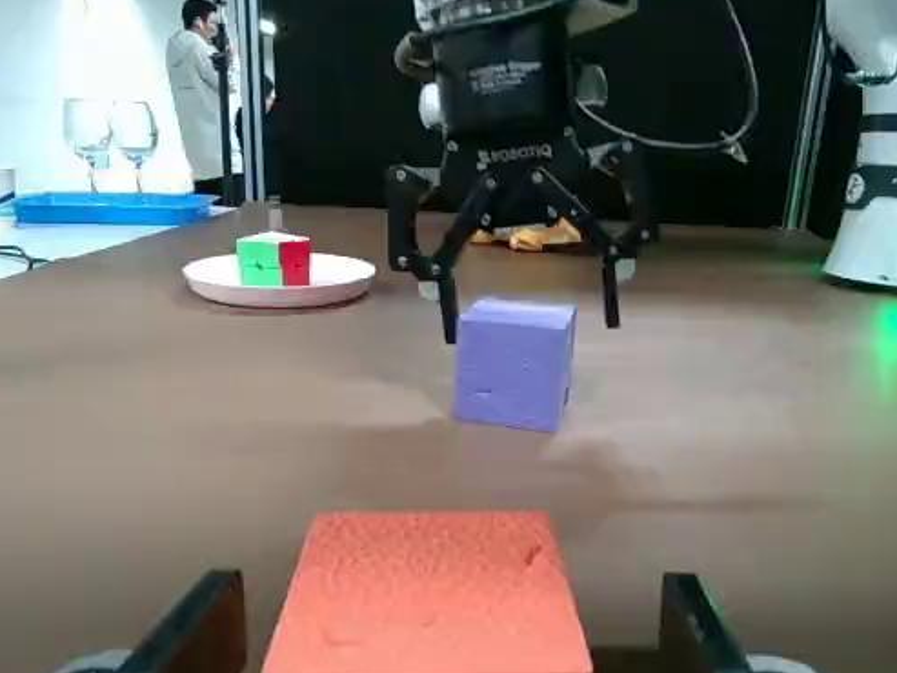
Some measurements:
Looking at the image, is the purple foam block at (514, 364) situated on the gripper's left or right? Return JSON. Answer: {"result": "right"}
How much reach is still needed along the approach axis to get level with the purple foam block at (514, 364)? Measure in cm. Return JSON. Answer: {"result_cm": 23.8}
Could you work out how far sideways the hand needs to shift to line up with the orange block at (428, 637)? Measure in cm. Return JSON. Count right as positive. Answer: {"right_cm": -0.4}
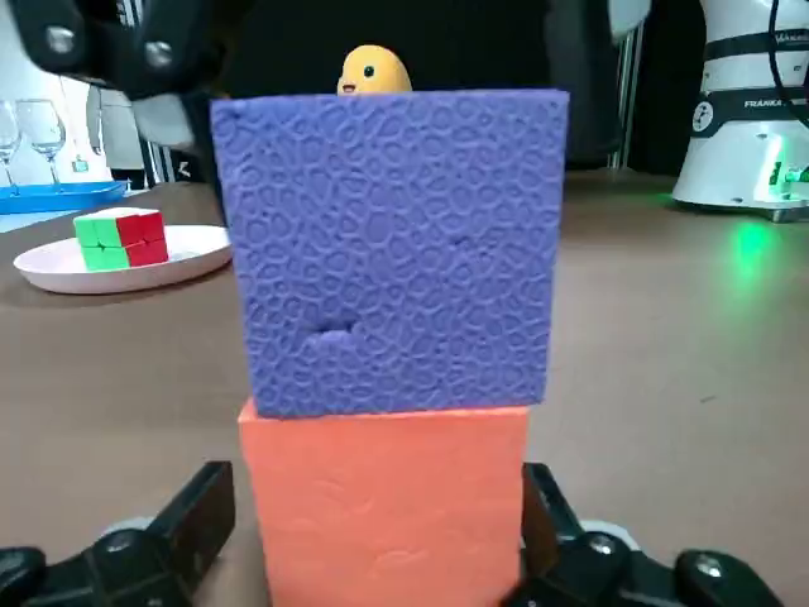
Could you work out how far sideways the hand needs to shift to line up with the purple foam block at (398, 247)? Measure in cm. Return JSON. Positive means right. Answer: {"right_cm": 0.8}
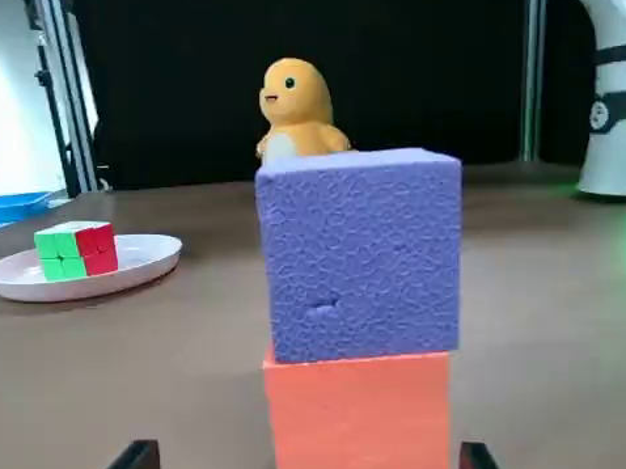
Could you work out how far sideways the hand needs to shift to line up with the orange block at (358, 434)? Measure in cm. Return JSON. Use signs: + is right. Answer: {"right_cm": 1.4}
